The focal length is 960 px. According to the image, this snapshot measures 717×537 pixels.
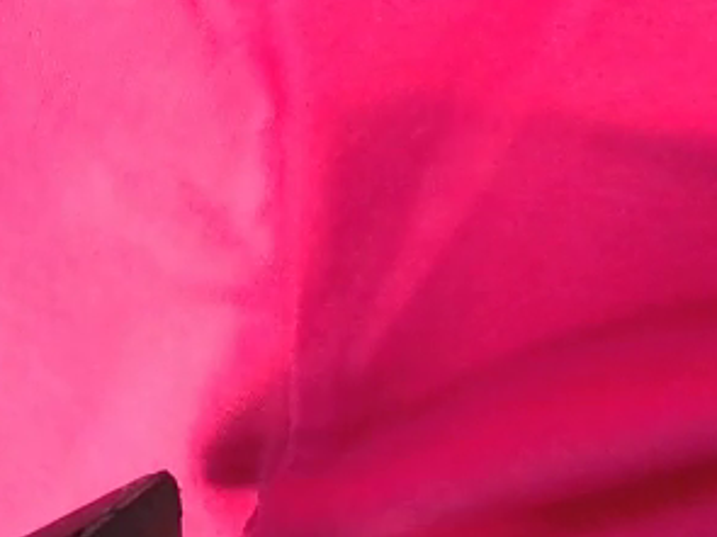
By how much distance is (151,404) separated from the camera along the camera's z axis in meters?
0.17

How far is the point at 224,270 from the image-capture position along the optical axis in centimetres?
15.7

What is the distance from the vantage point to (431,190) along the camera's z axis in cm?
13.6

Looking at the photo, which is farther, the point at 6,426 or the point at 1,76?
the point at 6,426

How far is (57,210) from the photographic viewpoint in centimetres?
16.4

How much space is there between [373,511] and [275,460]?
0.086 feet

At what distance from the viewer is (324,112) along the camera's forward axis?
0.447 ft

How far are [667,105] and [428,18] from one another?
3.3 cm

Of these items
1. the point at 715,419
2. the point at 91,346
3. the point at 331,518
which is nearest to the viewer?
the point at 715,419

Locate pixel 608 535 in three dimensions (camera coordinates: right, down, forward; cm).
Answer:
(3.5, 3.7, 12.7)

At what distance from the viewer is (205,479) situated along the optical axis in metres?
0.17

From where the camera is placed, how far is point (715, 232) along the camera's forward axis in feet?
0.41

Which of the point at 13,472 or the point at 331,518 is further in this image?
the point at 13,472

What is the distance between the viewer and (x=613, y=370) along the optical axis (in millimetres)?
131

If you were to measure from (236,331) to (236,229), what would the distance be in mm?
18

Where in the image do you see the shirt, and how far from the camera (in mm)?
(599, 283), 132 mm

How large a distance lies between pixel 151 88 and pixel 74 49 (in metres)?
0.01

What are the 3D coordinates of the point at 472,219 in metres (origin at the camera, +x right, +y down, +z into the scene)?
(0.016, -0.007, 0.135)
